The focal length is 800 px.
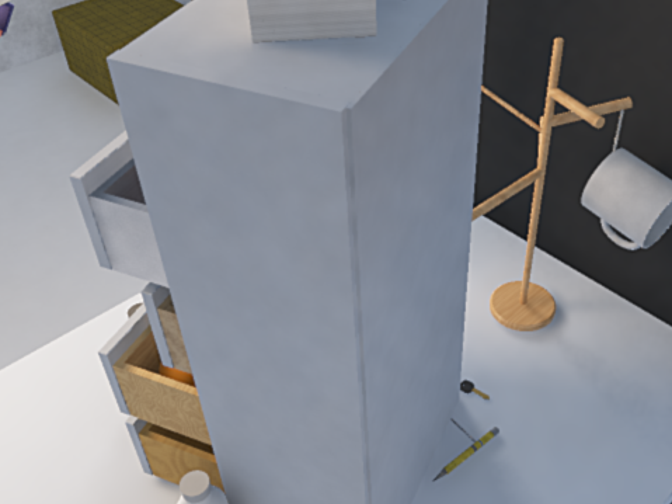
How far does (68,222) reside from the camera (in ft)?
9.200

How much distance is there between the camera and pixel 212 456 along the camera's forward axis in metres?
0.912

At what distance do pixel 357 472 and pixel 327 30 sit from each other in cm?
40.5

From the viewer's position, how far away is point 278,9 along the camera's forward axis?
1.789 ft

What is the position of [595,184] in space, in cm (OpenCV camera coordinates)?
(33.6, -8.7, 100.6)

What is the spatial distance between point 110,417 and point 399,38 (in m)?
0.728

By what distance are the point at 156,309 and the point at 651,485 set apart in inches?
24.77

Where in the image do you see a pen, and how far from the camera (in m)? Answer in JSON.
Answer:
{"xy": [467, 452], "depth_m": 0.992}

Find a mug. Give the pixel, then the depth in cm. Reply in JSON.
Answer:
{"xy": [633, 200], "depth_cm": 97.6}

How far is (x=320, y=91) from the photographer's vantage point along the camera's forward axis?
1.664 feet

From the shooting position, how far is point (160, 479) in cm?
100.9

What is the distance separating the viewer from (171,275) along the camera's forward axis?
67.7cm

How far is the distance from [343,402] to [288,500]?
0.699 feet

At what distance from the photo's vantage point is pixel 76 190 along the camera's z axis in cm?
69.4

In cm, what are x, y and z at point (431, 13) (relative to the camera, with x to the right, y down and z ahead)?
(7.1, -17.6, 58.7)

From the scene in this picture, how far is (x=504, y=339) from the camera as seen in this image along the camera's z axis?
114.4cm
